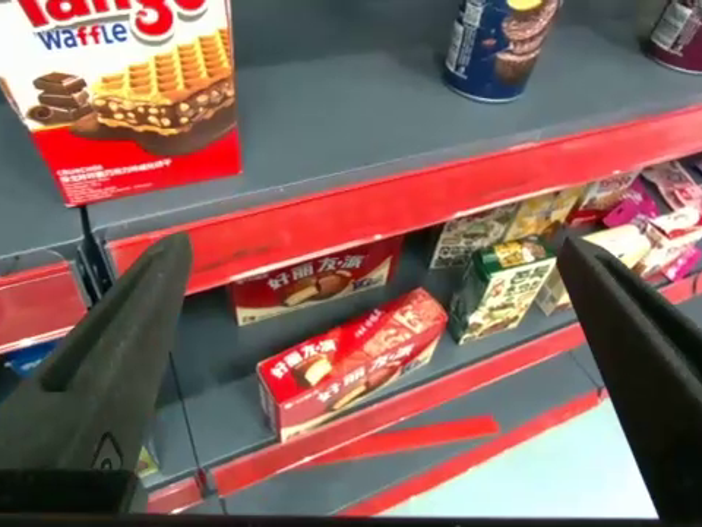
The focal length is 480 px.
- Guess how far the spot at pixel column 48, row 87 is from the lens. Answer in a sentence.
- The spot at pixel column 48, row 87 sits about 186 mm away.
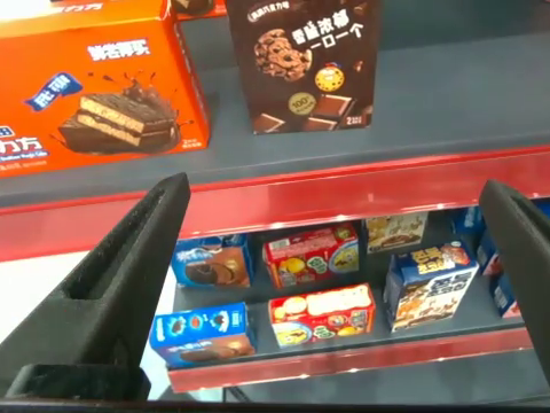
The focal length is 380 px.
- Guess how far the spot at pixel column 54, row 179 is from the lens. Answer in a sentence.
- The spot at pixel column 54, row 179 sits about 261 mm away.
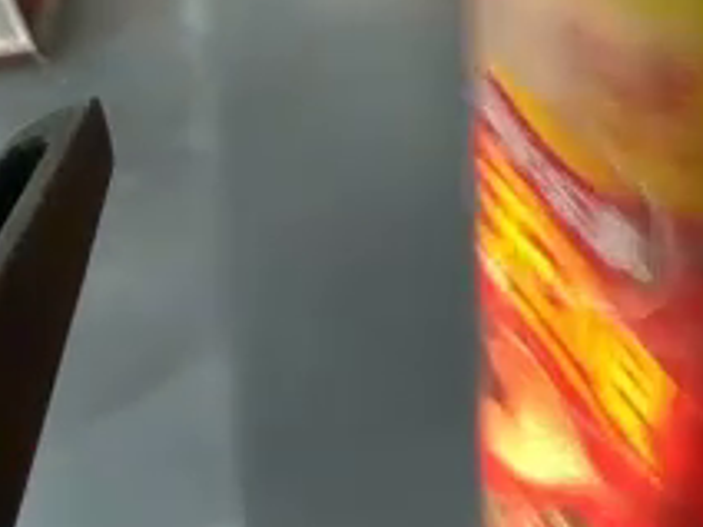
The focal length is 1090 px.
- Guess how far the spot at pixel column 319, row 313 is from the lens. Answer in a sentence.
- The spot at pixel column 319, row 313 sits about 354 mm away.
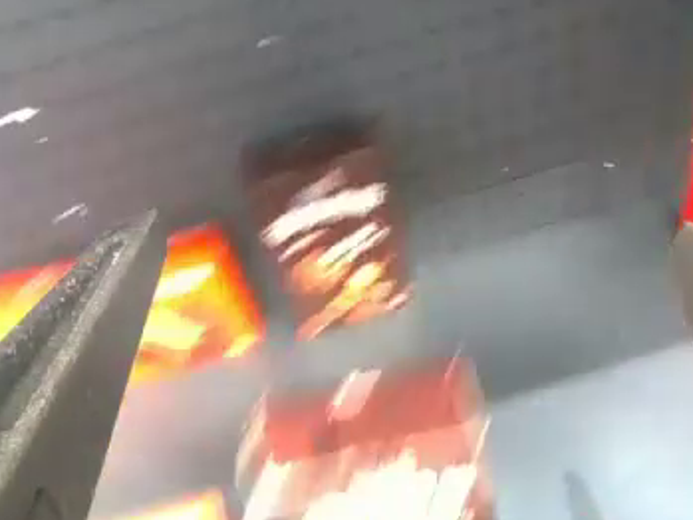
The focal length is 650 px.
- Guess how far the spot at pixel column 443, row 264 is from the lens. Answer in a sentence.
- The spot at pixel column 443, row 264 sits about 497 mm away.
